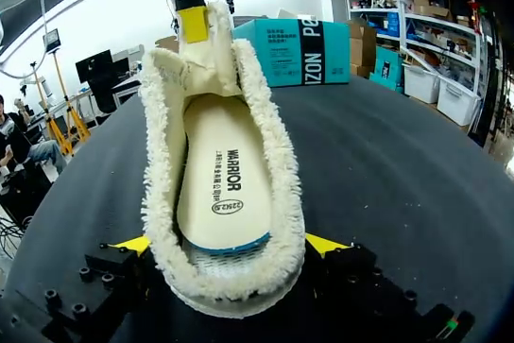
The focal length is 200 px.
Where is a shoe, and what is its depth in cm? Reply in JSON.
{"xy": [222, 215], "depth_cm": 8.9}
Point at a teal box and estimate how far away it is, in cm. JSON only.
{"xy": [300, 52], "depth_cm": 34.4}
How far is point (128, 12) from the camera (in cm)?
240.4
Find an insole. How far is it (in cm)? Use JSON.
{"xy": [225, 194], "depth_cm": 9.9}
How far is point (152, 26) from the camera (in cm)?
266.0
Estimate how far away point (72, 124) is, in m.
2.70
